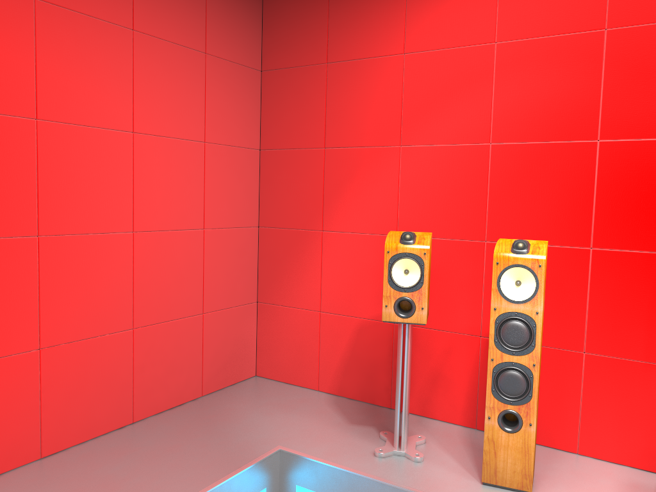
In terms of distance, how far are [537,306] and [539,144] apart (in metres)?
0.89

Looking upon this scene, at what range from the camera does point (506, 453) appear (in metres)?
2.38

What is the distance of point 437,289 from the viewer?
10.1ft

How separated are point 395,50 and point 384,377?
1.85m

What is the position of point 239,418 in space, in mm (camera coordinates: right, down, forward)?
(-476, 934, 3072)

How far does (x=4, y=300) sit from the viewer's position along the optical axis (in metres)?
2.36

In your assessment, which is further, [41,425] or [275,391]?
[275,391]

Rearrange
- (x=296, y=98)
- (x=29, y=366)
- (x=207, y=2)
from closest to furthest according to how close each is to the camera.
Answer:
1. (x=29, y=366)
2. (x=207, y=2)
3. (x=296, y=98)

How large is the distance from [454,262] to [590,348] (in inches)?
30.4

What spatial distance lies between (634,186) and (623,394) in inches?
37.7

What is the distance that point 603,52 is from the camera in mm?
2591

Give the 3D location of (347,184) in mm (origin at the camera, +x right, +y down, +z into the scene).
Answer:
(115, -364, 3347)

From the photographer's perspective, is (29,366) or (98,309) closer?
(29,366)

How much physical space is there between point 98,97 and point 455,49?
1.79 m

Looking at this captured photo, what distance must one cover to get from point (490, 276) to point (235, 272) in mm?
1553

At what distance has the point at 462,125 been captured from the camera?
2.96 meters

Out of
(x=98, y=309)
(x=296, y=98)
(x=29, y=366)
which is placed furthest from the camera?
(x=296, y=98)

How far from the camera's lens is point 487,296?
2937 mm

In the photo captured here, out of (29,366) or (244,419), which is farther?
(244,419)

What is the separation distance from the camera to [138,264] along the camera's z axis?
9.60 ft

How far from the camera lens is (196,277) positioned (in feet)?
10.8

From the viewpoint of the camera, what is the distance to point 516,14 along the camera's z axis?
2.79 meters

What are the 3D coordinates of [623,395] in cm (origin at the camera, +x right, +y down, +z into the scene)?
(136, 69, 262)
